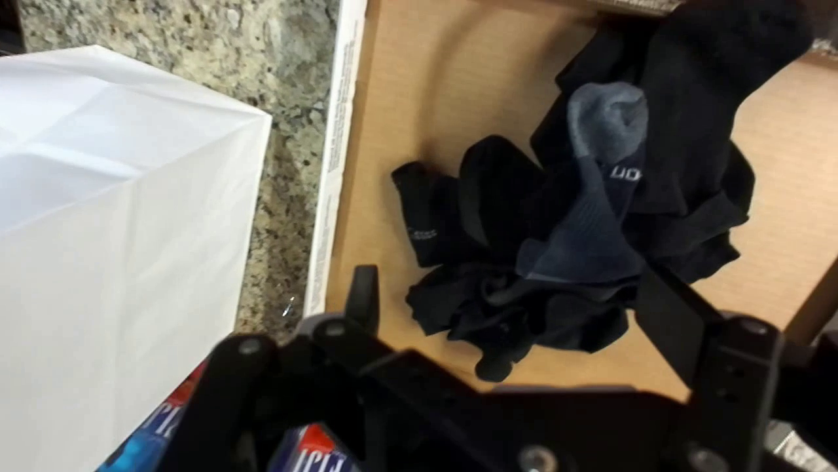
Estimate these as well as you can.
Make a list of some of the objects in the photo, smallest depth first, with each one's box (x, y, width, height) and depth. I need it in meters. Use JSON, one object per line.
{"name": "white paper bag", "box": [0, 47, 270, 425], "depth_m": 0.252}
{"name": "dark blue sock", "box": [568, 82, 80, 140], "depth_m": 0.269}
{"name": "black sock", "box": [631, 0, 181, 216], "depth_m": 0.274}
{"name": "black sock", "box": [459, 136, 85, 127], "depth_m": 0.341}
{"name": "cardboard box", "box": [306, 0, 532, 399], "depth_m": 0.343}
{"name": "black sock", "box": [657, 143, 98, 141], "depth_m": 0.343}
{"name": "black sock", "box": [392, 162, 90, 105], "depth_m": 0.362}
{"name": "black sock", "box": [406, 263, 144, 119], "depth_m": 0.378}
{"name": "red and blue package", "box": [98, 364, 106, 108], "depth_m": 0.393}

